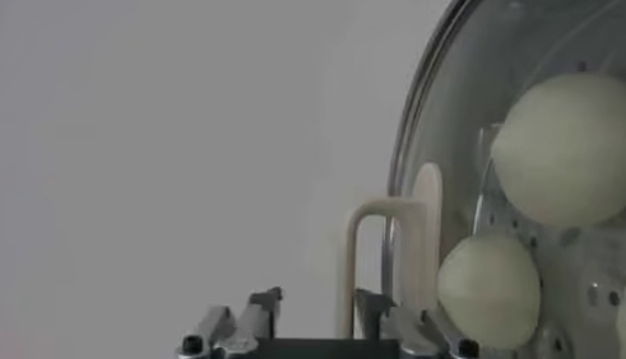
Tell me the distance from the camera to the spot at pixel (249,14).
About 51.1 centimetres.

Is the spot at pixel (61,27) in excess of 30 centimetres from the lens?
Yes.

Which is further into the scene, the spot at pixel (583,251) or the spot at pixel (174,301)?
The spot at pixel (174,301).

From the camera, how far is the spot at pixel (596,255)?
About 21.7 centimetres.

